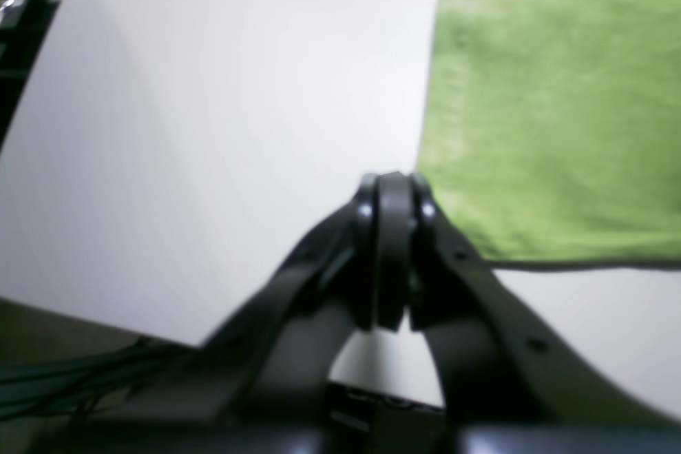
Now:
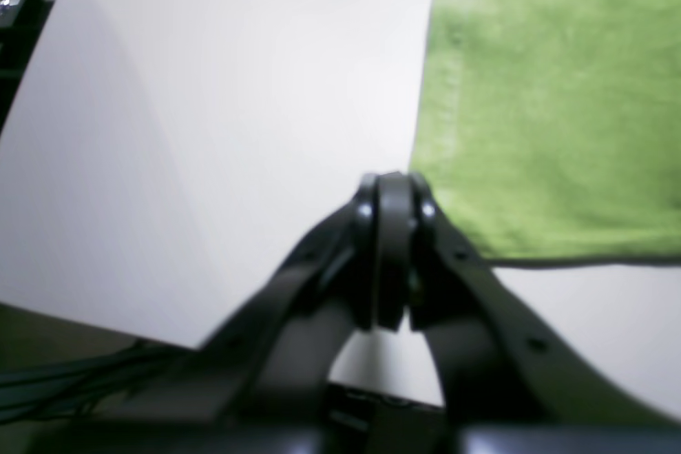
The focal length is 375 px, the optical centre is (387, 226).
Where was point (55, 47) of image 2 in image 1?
[62, 45]
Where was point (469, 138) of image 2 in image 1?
[475, 140]
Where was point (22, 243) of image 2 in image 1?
[26, 240]
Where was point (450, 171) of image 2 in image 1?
[456, 173]
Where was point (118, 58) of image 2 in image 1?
[124, 58]
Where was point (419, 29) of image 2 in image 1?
[425, 31]
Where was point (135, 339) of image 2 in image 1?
[137, 337]
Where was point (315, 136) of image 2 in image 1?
[320, 137]
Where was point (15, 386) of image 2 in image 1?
[15, 385]
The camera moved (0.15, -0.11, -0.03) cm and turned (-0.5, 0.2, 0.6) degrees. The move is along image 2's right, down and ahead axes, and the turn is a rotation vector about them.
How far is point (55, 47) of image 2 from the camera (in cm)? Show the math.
Match in image 1: (62, 45)
Lens distortion: small
Corrected for the turn = (62, 45) rotated by (0.5, -0.2, -0.6) degrees = (56, 44)
Parallax in y = 44 - 47 = -3 px, too small to triangulate
Estimated depth: about 23.1 cm
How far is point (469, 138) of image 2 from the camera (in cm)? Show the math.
Match in image 1: (475, 140)
Lens distortion: small
Corrected for the turn = (475, 140) rotated by (0.5, -0.2, -0.6) degrees = (473, 136)
Parallax in x = 473 - 469 = 4 px, too small to triangulate
Estimated depth: about 16.7 cm
